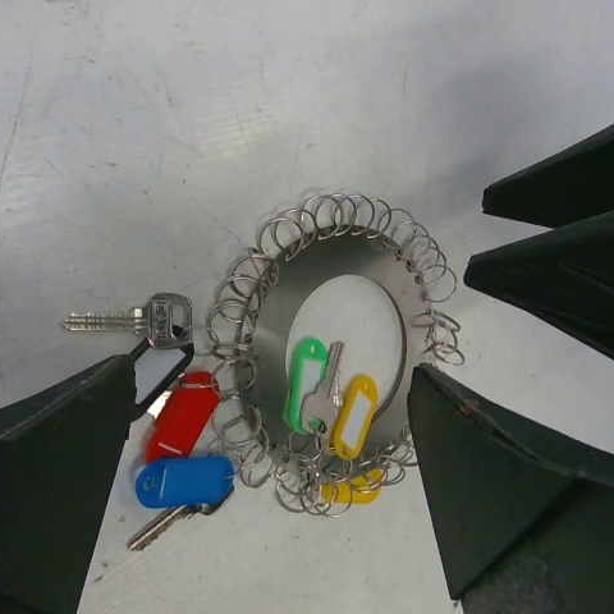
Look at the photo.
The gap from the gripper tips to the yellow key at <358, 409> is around 6 in.
